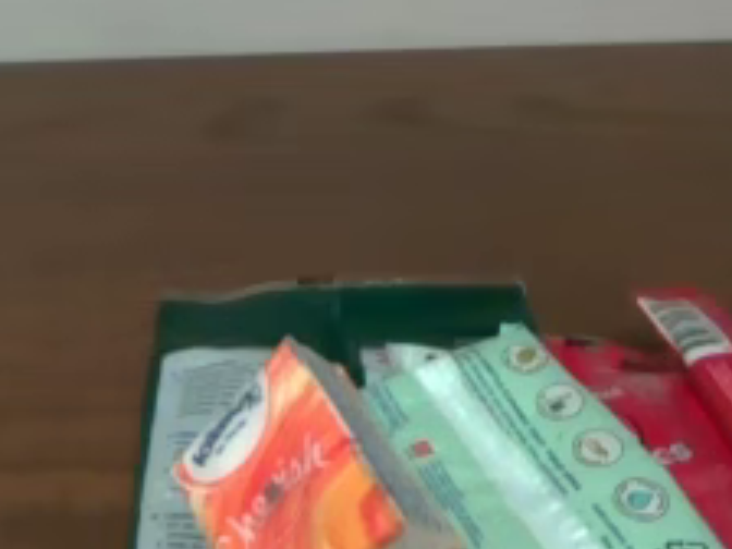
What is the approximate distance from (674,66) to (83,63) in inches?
13.02

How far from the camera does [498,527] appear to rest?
0.274 meters

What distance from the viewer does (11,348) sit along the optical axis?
1.240 feet

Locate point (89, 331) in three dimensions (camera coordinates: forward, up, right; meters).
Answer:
(0.389, -0.021, -0.104)

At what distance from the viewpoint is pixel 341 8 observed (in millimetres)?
593

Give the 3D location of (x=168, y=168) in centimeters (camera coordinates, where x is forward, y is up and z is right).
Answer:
(49.2, 5.0, -9.4)

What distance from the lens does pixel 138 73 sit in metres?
0.580

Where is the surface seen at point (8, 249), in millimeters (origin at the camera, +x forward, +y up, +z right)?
(430, 10, -150)

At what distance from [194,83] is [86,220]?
0.145 m

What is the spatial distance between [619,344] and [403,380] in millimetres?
88

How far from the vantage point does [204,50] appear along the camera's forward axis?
59.8 cm

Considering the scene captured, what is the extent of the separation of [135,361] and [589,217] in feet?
0.681

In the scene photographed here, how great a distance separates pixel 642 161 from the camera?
0.513 meters

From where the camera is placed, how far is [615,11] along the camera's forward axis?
2.021ft

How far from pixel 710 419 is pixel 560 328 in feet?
0.307

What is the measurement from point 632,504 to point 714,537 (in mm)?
19

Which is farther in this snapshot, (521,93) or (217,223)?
(521,93)

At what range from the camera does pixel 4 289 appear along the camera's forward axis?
40.8 centimetres

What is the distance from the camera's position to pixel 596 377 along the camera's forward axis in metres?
0.331
